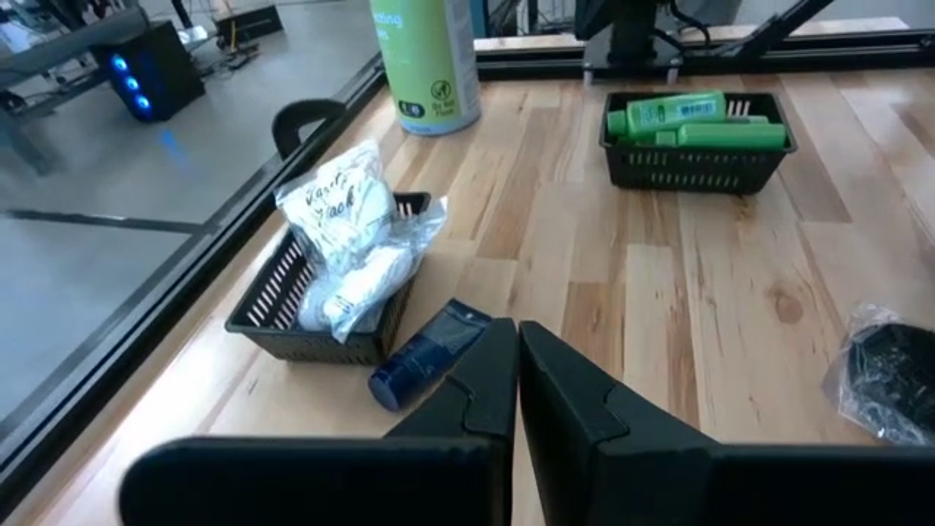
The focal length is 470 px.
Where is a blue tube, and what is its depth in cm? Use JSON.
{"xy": [433, 349], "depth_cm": 32.6}
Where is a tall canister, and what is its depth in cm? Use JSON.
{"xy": [424, 27], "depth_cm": 50.9}
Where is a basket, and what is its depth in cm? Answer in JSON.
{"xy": [725, 170], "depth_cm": 41.4}
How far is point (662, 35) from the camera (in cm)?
62.3
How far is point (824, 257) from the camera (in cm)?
36.2
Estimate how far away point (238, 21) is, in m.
4.204
